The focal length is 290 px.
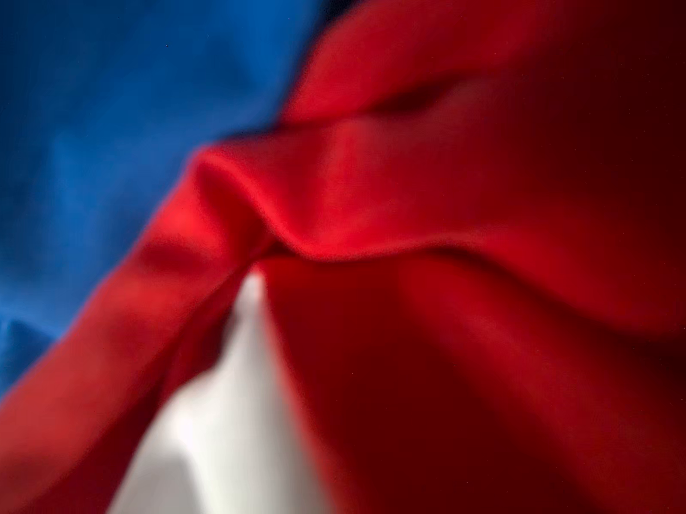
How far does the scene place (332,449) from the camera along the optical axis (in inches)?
2.86

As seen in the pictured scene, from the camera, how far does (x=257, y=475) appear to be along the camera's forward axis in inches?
2.75

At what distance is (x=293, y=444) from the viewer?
2.87 inches

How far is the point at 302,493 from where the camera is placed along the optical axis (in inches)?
2.49

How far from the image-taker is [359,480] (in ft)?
0.226

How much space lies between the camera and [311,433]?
7.4cm

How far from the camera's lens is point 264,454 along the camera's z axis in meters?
0.072
